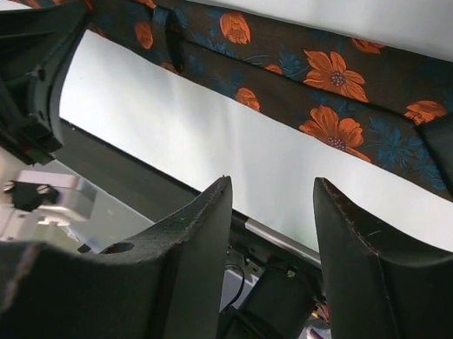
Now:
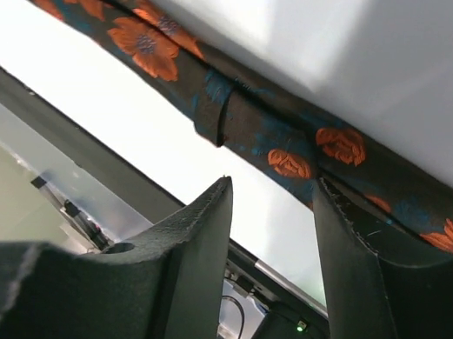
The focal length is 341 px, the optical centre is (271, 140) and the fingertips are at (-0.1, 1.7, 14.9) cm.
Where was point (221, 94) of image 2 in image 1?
[162, 17]
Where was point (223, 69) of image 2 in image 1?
[163, 5]
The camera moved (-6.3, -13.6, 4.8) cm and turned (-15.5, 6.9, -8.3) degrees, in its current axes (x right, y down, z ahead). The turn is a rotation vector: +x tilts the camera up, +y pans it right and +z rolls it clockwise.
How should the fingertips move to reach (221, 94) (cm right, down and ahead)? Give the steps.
Same point in image 1: (162, 17)
Lens distortion: small
Corrected for the turn = (162, 17) rotated by (15.5, -6.9, 8.3) degrees = (123, -134)
Parallax in y = -134 - 94 = -228 px
Pixels from centre = -134 - 140 = -274 px
Depth = (focal length * move down - pixels from centre * move ahead) / parallax = (341 * (-13.6) - (-274) * 4.8) / (-228) = (-4637.6 - (-1315.2)) / (-228) = -3322.4 / (-228) = 14.6 cm
Right of the camera = (x - centre x) * depth / focal length = (221 - 271) * 14.6 / 341 = -2.1 cm
Down from the camera = (y - centre y) * depth / focal length = (94 - 140) * 14.6 / 341 = -2.0 cm
From the fingertips = (right, down, depth) - fingertips = (-2.1, -2.0, 14.6) - (-0.1, 1.7, 14.9) = (-2.0, -3.7, -0.3) cm
Would the fingertips close on that exact spot? no
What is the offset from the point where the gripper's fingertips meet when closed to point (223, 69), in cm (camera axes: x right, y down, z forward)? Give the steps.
Same point in image 1: (163, 5)
Lens distortion: small
Corrected for the turn = (163, 5) rotated by (15.5, -6.9, 8.3) degrees = (125, -151)
Parallax in y = -151 - 69 = -220 px
Pixels from centre = -151 - 140 = -291 px
Depth = (focal length * move down - pixels from centre * move ahead) / parallax = (341 * (-13.6) - (-291) * 4.8) / (-220) = (-4637.6 - (-1396.8)) / (-220) = -3240.8 / (-220) = 14.7 cm
Right of the camera = (x - centre x) * depth / focal length = (223 - 271) * 14.7 / 341 = -2.1 cm
Down from the camera = (y - centre y) * depth / focal length = (69 - 140) * 14.7 / 341 = -3.1 cm
From the fingertips = (right, down, depth) - fingertips = (-2.1, -3.1, 14.7) - (-0.1, 1.7, 14.9) = (-2.0, -4.8, -0.2) cm
Would the fingertips close on that exact spot? no
